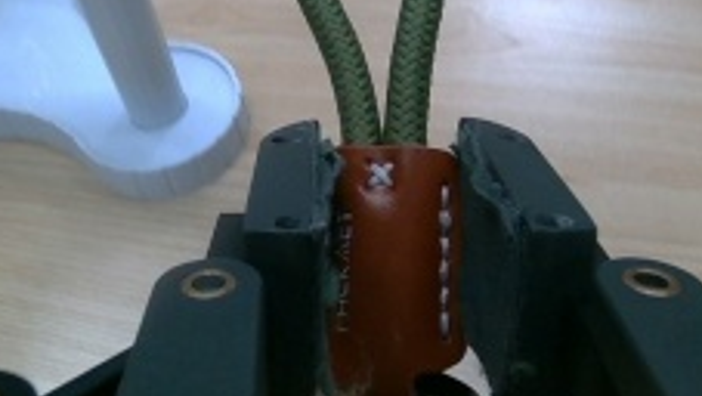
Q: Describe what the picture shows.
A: A dark gripper's two jaws are around a stitched brown leather piece with a green braided cord, above a light wood surface with a pale plastic object at the upper left.
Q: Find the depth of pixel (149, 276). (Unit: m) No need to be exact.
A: 0.21 m
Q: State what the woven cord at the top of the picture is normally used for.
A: Tying, hanging or carrying things
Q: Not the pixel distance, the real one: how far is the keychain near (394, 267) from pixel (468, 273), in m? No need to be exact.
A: 0.01 m
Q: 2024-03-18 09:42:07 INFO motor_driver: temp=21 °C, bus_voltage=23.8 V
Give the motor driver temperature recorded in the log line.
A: The recorded motor driver temperature is 21 °C.
